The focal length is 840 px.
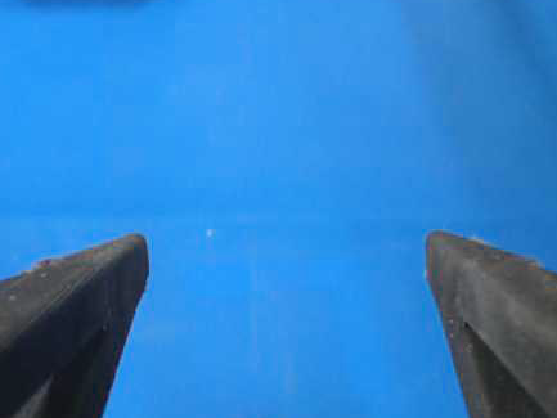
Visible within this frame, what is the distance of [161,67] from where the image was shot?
1.592 ft

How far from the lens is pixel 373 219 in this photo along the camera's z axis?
426 mm

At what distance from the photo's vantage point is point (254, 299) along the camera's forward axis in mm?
390

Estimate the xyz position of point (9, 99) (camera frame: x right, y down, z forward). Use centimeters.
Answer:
(-14.7, -6.0, 46.0)

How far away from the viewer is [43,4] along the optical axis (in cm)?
51.4

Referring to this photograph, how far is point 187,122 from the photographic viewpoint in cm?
45.8

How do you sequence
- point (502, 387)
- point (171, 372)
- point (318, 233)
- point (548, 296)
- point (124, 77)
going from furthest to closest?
1. point (124, 77)
2. point (318, 233)
3. point (171, 372)
4. point (502, 387)
5. point (548, 296)

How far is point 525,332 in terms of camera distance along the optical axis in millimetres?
101

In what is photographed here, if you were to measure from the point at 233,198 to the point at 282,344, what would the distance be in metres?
0.087

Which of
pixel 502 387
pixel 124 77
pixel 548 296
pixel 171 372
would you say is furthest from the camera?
pixel 124 77

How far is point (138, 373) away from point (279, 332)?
66 millimetres

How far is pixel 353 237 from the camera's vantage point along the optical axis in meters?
0.417

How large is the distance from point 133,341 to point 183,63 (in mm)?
186

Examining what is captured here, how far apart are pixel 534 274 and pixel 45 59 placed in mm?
416

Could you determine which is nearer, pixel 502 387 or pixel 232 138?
pixel 502 387

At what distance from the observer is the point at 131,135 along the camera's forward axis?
449 millimetres

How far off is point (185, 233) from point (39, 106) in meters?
0.119

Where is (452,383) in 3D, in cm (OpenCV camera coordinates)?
(7.7, 7.8, 37.0)

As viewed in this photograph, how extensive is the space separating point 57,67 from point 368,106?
0.179m

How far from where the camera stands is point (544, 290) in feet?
0.354

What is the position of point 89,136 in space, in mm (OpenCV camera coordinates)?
(-100, -38, 446)

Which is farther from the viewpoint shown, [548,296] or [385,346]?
[385,346]
